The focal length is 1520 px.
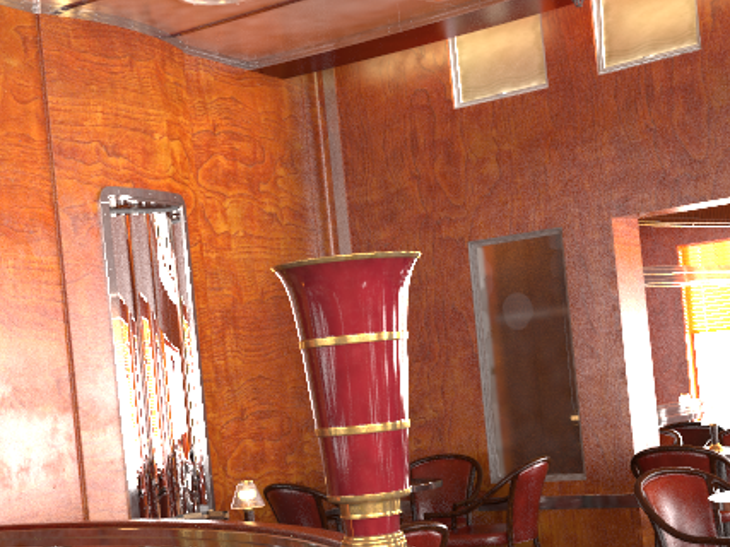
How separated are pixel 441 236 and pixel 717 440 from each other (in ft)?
6.66

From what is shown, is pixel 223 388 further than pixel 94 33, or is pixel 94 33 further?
pixel 223 388

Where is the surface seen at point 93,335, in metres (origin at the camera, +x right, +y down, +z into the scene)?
(-1.29, 0.30, 7.19)

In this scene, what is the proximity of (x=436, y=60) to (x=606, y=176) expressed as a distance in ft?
4.51

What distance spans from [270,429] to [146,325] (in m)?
1.19

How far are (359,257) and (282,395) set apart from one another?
16.9 ft

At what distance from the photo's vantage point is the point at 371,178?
30.9ft

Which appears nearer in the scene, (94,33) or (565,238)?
(94,33)

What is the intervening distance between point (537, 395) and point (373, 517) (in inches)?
199

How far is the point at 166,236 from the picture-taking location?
26.0ft

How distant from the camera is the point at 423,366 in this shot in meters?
9.19

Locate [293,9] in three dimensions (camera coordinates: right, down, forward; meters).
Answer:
(-0.36, -1.33, 7.80)

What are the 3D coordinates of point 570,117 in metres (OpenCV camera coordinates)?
(1.15, -0.87, 8.55)

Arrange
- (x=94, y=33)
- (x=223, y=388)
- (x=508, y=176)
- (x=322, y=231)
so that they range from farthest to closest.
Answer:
1. (x=322, y=231)
2. (x=508, y=176)
3. (x=223, y=388)
4. (x=94, y=33)

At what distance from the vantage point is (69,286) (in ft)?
23.4

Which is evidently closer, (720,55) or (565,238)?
(720,55)

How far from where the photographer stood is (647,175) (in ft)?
27.0

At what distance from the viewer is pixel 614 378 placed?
8374 millimetres

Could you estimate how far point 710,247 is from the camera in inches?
372

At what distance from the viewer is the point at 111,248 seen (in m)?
7.34

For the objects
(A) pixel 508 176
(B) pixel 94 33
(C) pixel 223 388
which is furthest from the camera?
(A) pixel 508 176

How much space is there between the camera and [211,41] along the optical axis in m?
8.34

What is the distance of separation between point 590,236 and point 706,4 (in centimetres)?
139
